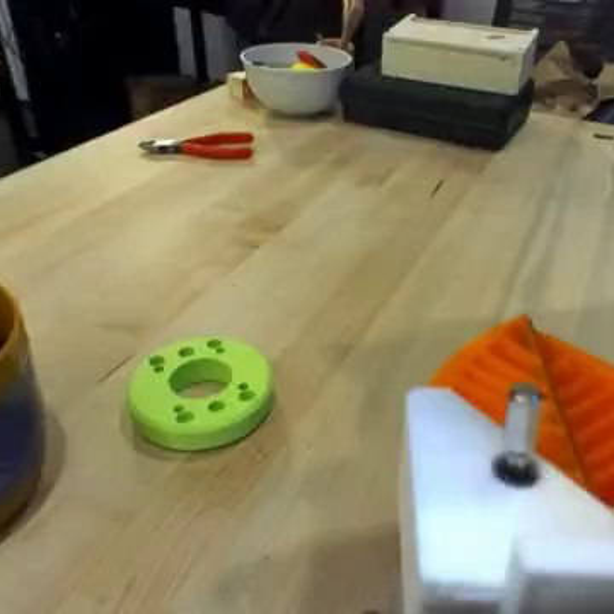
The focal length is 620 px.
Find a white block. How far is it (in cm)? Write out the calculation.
Position in the image: (471, 57)
Opposite edges: (385, 46), (530, 63)
Span in the image = sqrt((530 - 385)**2 + (63 - 46)**2) = 146 px
True span ~ 18.9 cm
Depth = focal length * true span / span in the image = 620 * 18.9 / 146 = 80.3 cm
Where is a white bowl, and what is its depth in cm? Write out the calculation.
Position in the image: (297, 92)
Opposite edges: (248, 79), (341, 79)
Span in the image = 341 - 248 = 93 px
True span ~ 12.5 cm
Depth = focal length * true span / span in the image = 620 * 12.5 / 93 = 83.3 cm
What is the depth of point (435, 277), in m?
0.535
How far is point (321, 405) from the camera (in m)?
0.402
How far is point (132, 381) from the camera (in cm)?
38.3
